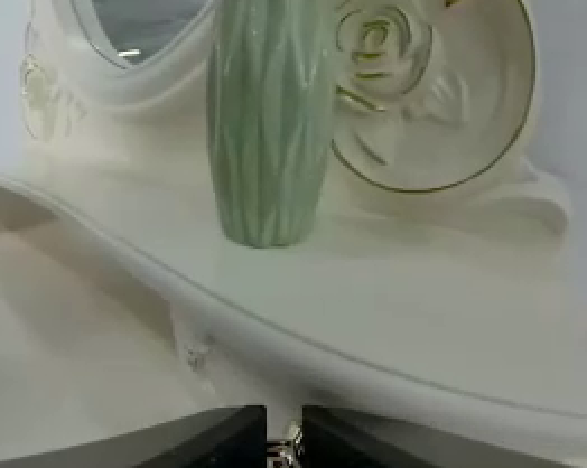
Input: The small metal drawer knob located at x=281, y=457 vs the surface at x=346, y=234: is the first one nearer the camera?
1: No
2: Yes
Output: 2
Input: depth from camera for the green ribbed vase located at x=267, y=92
1: 73 millimeters
2: 109 millimeters
3: 247 millimeters
4: 164 millimeters
Output: 2
Input: How far away does the surface at x=240, y=191 sit from the point where this was shot?
1: 128 millimeters
2: 56 millimeters
3: 84 millimeters
Output: 1
Input: Can you estimate how far the small metal drawer knob located at x=281, y=457 is from the raised shelf located at x=420, y=305?
1: 68 millimeters
2: 36 millimeters
Output: 1
Input: Compare the depth of the surface at x=480, y=151 and the raised shelf located at x=420, y=305; which is closer to the camera?
1: the surface at x=480, y=151
2: the raised shelf located at x=420, y=305
Output: 2
Input: Which of these is closer to the viewer: the surface at x=45, y=413 or the surface at x=281, y=106?
1: the surface at x=281, y=106
2: the surface at x=45, y=413
Output: 1
Input: Estimate depth: the surface at x=399, y=81.
1: 162 millimeters
2: 283 millimeters
3: 93 millimeters
Output: 1
